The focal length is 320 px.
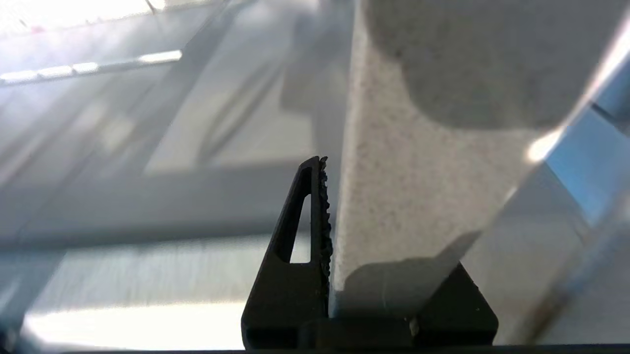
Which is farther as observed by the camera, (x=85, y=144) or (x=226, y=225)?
(x=85, y=144)

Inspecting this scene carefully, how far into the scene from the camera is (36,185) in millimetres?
276

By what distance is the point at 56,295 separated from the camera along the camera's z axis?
164mm

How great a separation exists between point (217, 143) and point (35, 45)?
2.106 ft

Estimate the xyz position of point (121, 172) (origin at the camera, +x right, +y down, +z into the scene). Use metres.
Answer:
(-0.167, -0.005, 0.273)

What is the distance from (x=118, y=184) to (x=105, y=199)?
1.8 cm

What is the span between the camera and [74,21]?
74.6cm

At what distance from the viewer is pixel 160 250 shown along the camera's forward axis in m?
0.177

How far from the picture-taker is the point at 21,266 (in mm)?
183

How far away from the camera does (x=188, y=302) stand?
15.1 centimetres

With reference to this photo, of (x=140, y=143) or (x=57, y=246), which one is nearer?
(x=57, y=246)

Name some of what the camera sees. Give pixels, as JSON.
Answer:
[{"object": "board", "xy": [418, 196]}]

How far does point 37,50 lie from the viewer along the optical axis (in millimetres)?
614

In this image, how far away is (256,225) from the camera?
8.30 inches

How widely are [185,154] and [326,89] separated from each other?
15.5 cm

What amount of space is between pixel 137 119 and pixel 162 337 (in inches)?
10.74

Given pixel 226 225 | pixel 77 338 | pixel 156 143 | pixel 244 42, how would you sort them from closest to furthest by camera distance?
pixel 77 338
pixel 226 225
pixel 156 143
pixel 244 42

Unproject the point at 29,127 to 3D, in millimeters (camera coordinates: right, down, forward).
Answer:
(-329, -59, 364)
